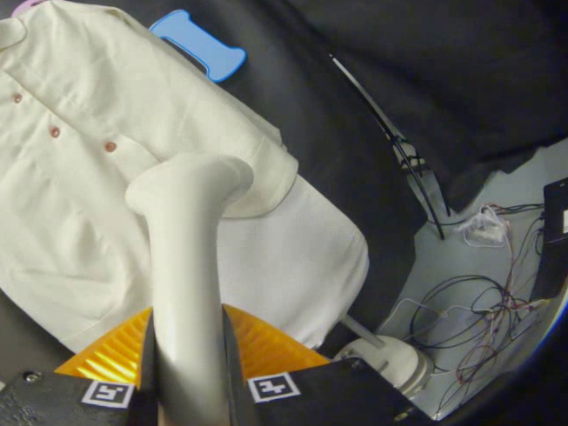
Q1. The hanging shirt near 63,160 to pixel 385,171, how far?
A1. 0.884 meters

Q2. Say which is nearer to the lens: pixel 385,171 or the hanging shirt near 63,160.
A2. the hanging shirt near 63,160

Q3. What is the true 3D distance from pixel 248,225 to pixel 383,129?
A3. 0.809 meters

